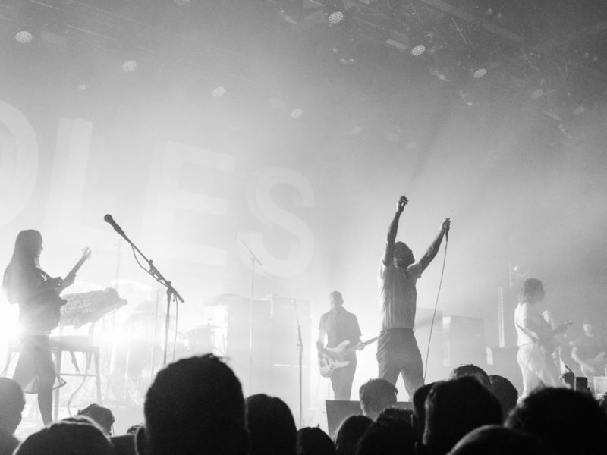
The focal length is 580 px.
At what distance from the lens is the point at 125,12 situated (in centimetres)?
980

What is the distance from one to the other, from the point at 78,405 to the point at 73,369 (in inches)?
55.8

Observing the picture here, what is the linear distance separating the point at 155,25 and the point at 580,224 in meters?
10.9

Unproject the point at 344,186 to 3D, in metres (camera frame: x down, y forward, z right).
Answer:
(-0.99, 13.99, 0.97)

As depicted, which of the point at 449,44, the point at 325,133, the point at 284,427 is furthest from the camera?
the point at 325,133

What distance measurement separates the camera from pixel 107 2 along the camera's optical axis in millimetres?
9602

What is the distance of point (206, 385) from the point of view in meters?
1.43

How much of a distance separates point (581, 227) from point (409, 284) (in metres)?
10.2

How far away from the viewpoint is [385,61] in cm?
1200

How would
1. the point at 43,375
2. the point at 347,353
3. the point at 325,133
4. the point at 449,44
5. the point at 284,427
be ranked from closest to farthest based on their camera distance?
the point at 284,427 < the point at 43,375 < the point at 347,353 < the point at 449,44 < the point at 325,133

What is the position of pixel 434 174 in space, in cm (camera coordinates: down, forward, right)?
(-129, 1411, 317)

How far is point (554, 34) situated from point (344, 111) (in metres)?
4.56

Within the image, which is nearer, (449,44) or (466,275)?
(449,44)

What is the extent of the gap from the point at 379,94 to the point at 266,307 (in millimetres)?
5398

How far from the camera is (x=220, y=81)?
37.3 feet

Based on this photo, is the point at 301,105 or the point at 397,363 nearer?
the point at 397,363

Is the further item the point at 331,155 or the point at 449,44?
the point at 331,155

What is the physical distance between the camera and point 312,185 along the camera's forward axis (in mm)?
13547

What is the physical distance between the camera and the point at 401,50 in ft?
38.5

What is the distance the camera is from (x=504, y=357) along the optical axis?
36.4ft

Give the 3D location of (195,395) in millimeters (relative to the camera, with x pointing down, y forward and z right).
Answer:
(410, 1423, -264)

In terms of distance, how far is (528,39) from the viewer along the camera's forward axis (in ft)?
37.3

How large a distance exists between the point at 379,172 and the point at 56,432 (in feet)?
42.2
